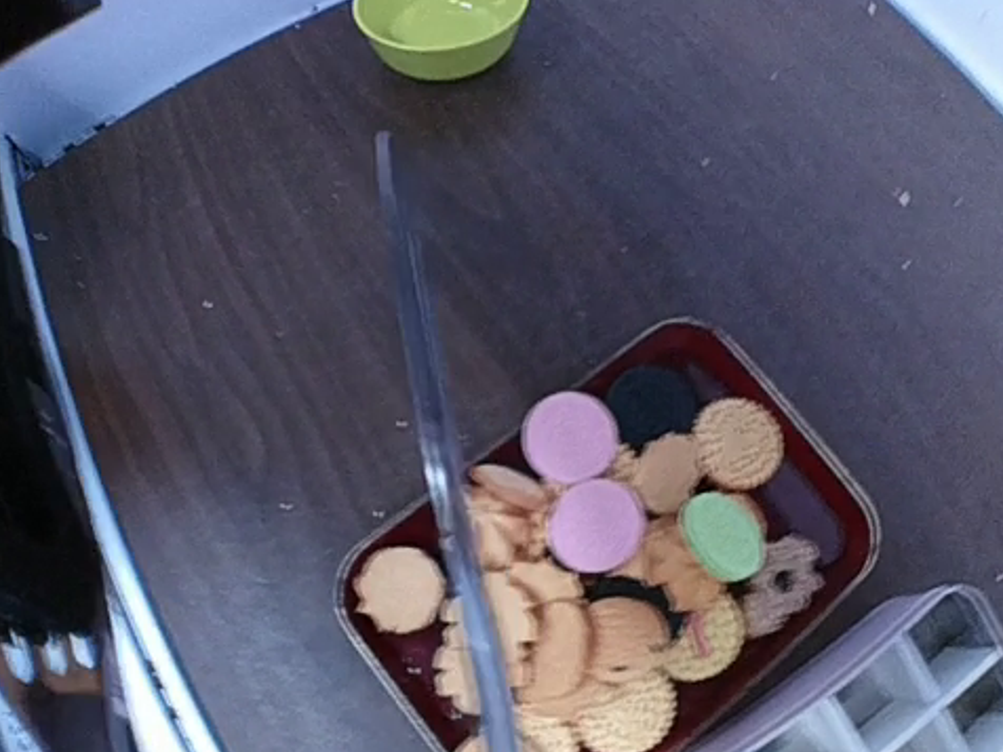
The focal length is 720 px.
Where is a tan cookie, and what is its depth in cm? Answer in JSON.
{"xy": [401, 586], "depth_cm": 32.9}
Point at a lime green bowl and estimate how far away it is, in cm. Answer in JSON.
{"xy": [439, 24], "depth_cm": 43.0}
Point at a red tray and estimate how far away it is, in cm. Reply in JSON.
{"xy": [810, 498], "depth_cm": 34.7}
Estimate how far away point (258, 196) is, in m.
0.41
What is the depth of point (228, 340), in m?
0.38
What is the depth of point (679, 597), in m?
0.31
